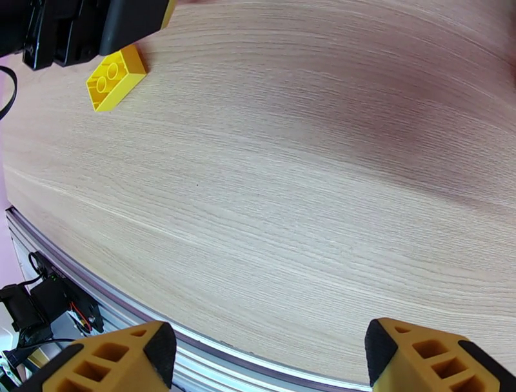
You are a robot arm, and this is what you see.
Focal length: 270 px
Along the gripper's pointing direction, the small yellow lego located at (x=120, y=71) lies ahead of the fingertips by 0.122 meters.
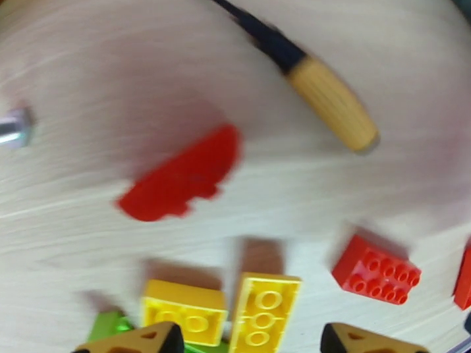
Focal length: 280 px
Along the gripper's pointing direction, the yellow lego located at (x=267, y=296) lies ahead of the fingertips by 0.052 meters.
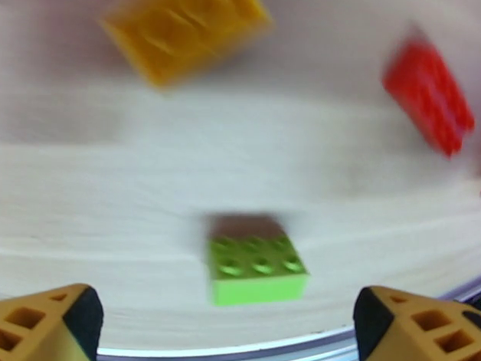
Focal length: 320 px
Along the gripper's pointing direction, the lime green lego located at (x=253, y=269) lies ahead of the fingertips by 0.045 meters.
